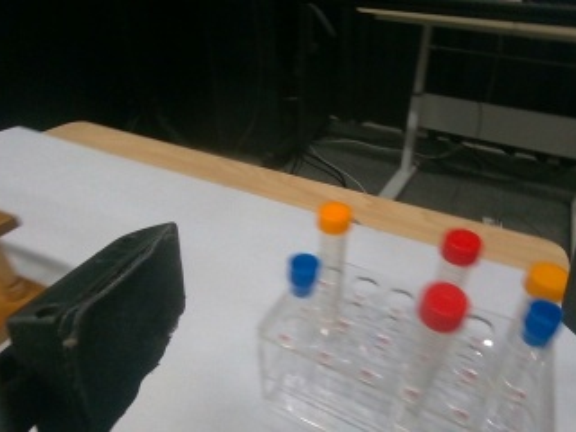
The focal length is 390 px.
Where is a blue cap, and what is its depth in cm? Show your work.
Pixel: (305, 263)
Edge pixels: (298, 296), (306, 254)
Span in pixels = √((306 − 298)² + (296 − 254)²) = 43 px
Actual span ≈ 2.2 cm
Distance = focal length × actual span / span in pixels = 390 × 2.2 / 43 = 20.0 cm
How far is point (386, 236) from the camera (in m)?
0.41
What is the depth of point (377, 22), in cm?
199.1
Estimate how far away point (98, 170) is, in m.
0.51
